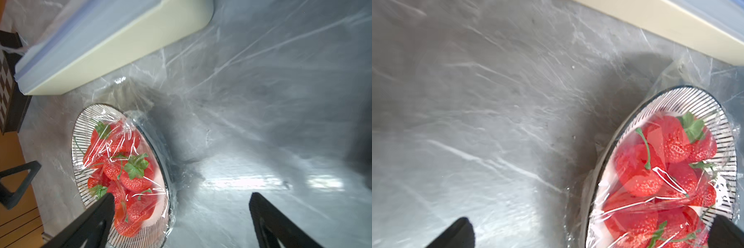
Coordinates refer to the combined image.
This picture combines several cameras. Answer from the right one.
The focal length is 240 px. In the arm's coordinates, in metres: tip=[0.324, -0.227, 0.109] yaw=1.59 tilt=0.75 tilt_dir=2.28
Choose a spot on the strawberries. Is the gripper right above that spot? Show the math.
Strawberries: pixel (670, 138)
Going straight down, the gripper lands at: (517, 168)
Gap right in the image ≈ 0.113 m
Gap up in the image ≈ 0.014 m
Image right, in the arm's axes = (cos(yaw), sin(yaw)) = (cos(1.59), sin(1.59)) = (-0.019, 1.000)
Image up, in the arm's axes = (-sin(yaw), cos(yaw)) = (-1.000, -0.019)
Move = gap right × image right + gap up × image up = 0.113 × (-0.019, 1.000) + 0.014 × (-1.000, -0.019) = (-0.016, 0.113) m
Goal = tip + move = (0.324, -0.227) + (-0.016, 0.113) = (0.308, -0.114) m
Length of the move = √((-0.016)² + 0.113²) = 0.114 m
Lined up (within 0.02 m)? 0.114 ≥ 0.02, so no
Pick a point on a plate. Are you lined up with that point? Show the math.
Plate: pixel (694, 99)
Going straight down, the gripper lands at: (517, 168)
Gap right in the image ≈ 0.145 m
Gap up in the image ≈ 0.042 m
Image right, in the arm's axes = (cos(yaw), sin(yaw)) = (cos(1.59), sin(1.59)) = (-0.019, 1.000)
Image up, in the arm's axes = (-sin(yaw), cos(yaw)) = (-1.000, -0.019)
Move = gap right × image right + gap up × image up = 0.145 × (-0.019, 1.000) + 0.042 × (-1.000, -0.019) = (-0.045, 0.144) m
Goal = tip + move = (0.324, -0.227) + (-0.045, 0.144) = (0.279, -0.083) m
Length of the move = √((-0.045)² + 0.144²) = 0.151 m
Lined up (within 0.02 m)? 0.151 ≥ 0.02, so no
